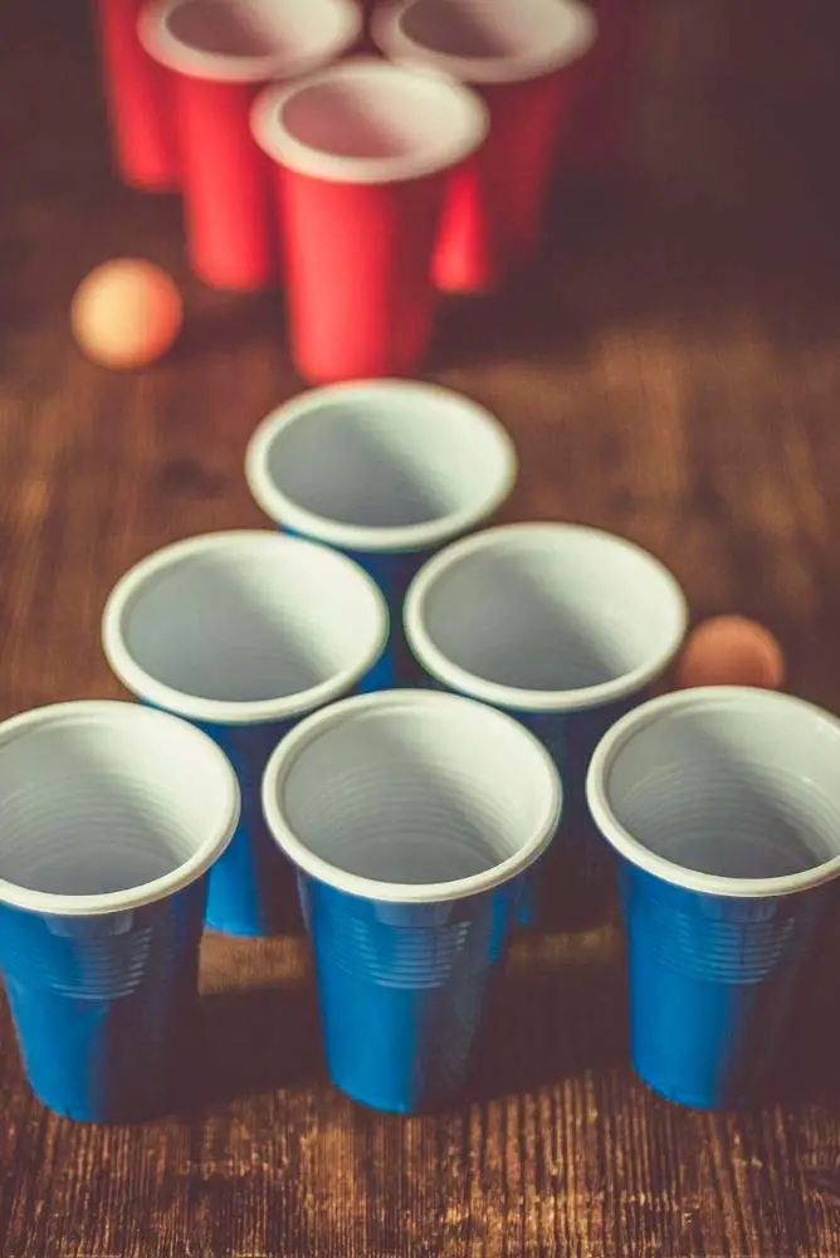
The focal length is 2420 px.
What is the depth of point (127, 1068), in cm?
69.1
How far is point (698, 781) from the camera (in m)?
0.73
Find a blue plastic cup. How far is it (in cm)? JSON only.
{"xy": [406, 878], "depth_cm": 75.1}
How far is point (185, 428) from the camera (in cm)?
96.6
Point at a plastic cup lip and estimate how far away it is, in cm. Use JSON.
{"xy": [396, 888], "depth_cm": 64.6}
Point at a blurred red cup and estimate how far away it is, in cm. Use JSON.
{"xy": [365, 209], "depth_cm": 90.9}
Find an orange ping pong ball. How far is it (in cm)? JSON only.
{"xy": [732, 656], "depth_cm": 81.5}
